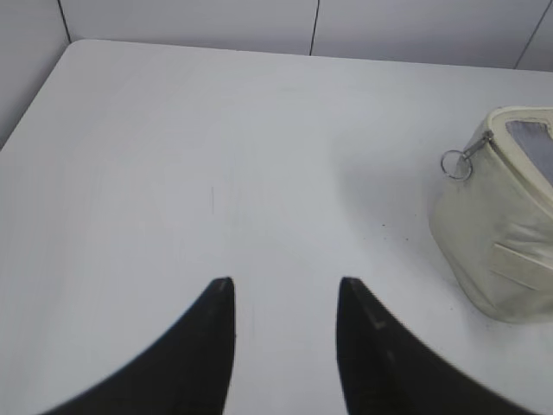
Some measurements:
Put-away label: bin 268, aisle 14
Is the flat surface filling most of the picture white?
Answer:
Yes, the surface is white.
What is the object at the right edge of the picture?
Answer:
It looks like a beige fabric bag or soft pouch.
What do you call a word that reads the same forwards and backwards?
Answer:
It is called a palindrome.
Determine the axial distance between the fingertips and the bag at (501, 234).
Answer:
21.6 centimeters from the fingertips.
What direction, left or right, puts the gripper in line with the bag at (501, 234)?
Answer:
From what I can see, right.
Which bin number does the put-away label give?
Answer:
The label gives bin 268.
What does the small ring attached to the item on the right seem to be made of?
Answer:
Metal
